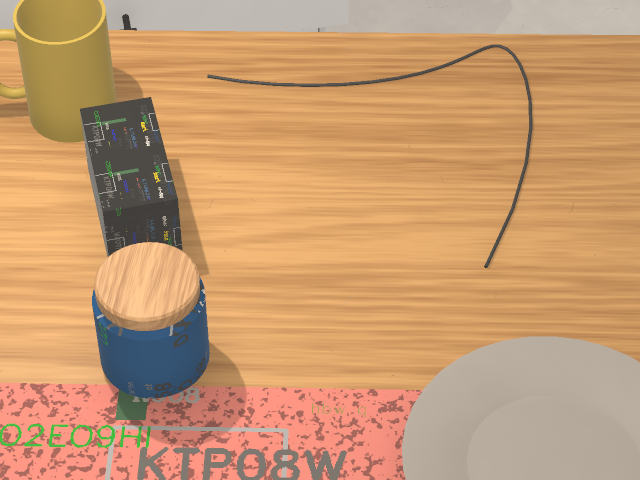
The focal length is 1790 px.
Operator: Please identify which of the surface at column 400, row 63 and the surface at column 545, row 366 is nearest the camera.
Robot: surface at column 545, row 366
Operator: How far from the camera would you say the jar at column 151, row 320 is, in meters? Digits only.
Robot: 1.32
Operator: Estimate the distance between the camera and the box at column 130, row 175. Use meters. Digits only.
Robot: 1.44
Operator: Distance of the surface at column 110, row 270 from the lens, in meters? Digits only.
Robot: 1.35
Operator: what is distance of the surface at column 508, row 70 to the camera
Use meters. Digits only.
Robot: 1.64
